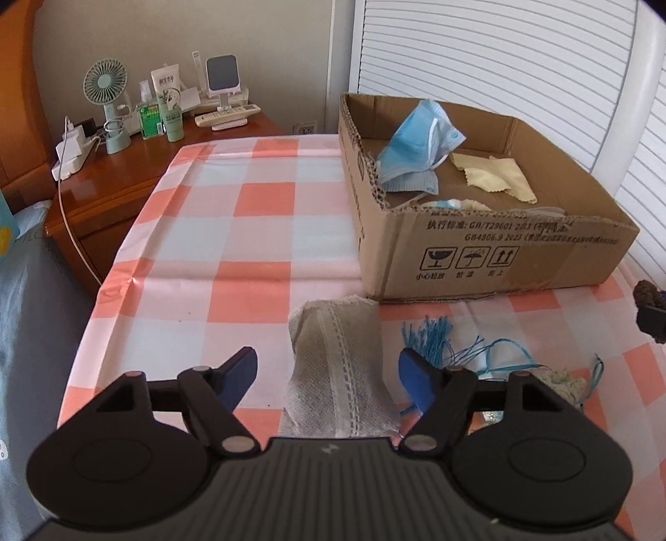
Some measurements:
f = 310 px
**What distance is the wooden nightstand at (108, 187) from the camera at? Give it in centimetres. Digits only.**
41.3

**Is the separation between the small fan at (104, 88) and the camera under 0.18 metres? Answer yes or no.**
no

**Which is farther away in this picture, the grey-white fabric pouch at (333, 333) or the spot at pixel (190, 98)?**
spot at pixel (190, 98)

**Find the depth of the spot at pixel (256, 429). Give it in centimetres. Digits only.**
15.0

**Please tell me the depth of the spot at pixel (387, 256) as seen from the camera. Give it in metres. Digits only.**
0.171

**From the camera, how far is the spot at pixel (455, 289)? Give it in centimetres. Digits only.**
20.0

